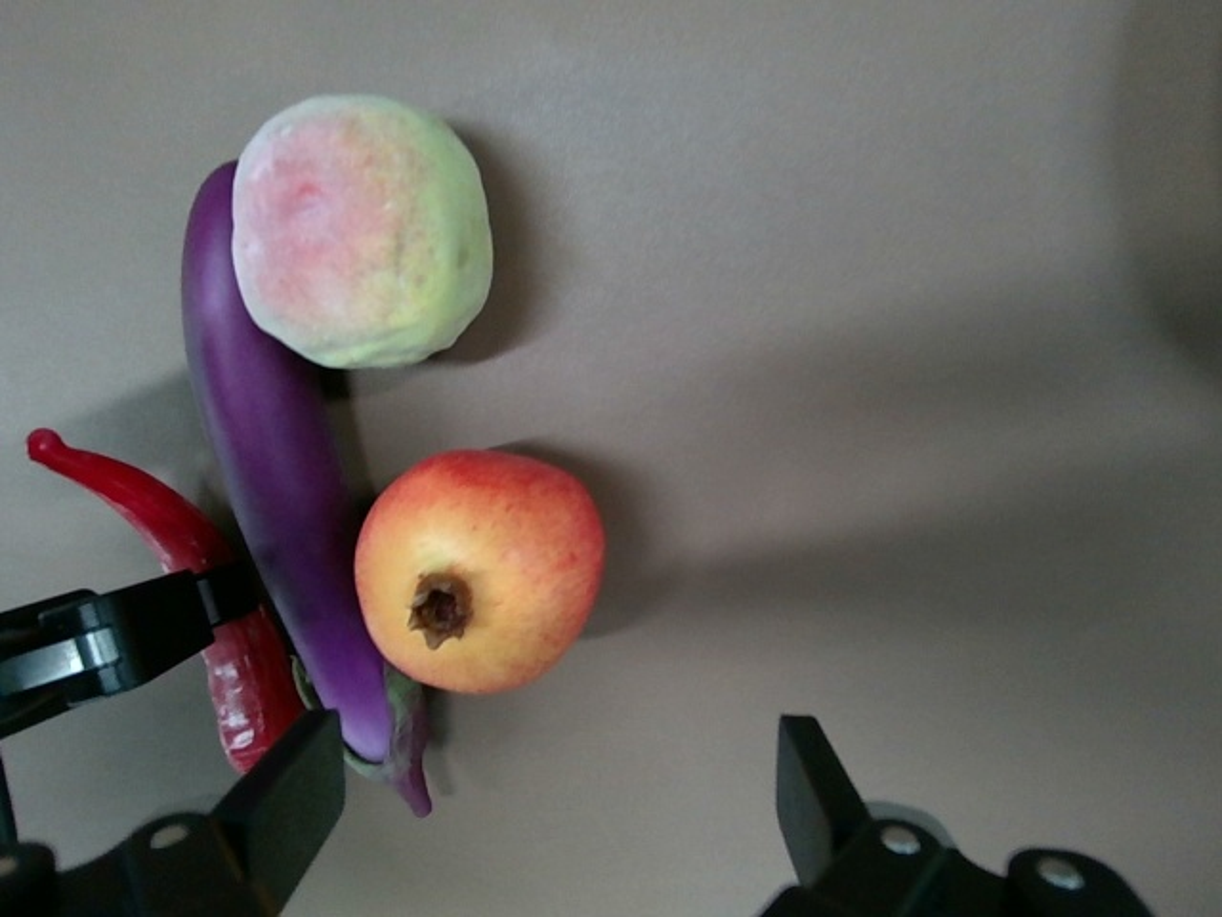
To group a napkin with the red chili pepper at (252, 686), which side of the photo, right or left, should it be placed on?
(a) right (b) left
(b) left
Would the left-right distance between the red chili pepper at (252, 686) and the fruit at (482, 543) start shrinking if the red chili pepper at (252, 686) rolled toward the left of the picture?
(a) yes (b) no
(b) no
With pixel rows counted downward from the top edge, which has the larger row number, the red chili pepper at (252, 686) or the fruit at (482, 543)?
(a) the fruit (b) the red chili pepper
(b) the red chili pepper
